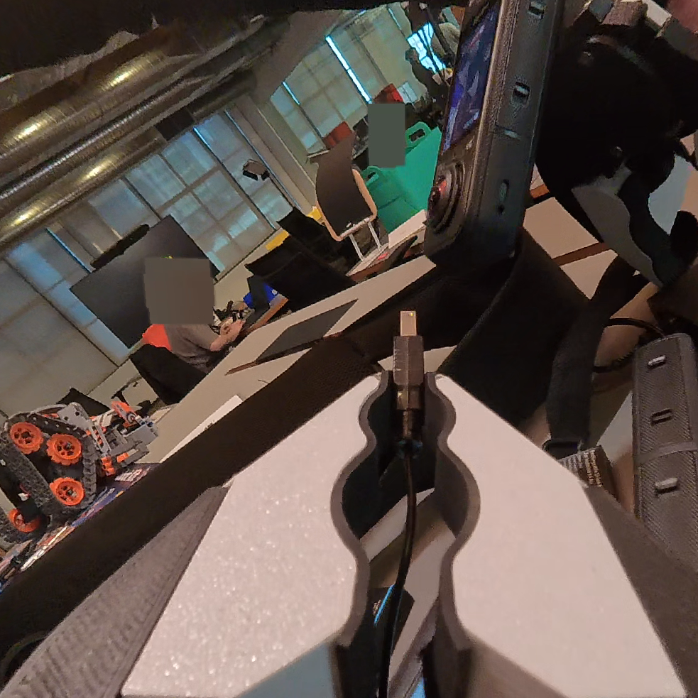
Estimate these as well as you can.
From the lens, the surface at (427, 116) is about 532.0 centimeters away.
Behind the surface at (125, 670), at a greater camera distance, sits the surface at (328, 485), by 2.9 centimeters.
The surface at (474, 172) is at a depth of 20.1 centimeters.
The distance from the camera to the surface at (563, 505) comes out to 8.5 centimeters.
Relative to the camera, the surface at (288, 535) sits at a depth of 8.2 centimeters.
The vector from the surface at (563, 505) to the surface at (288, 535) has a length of 4.3 centimeters.
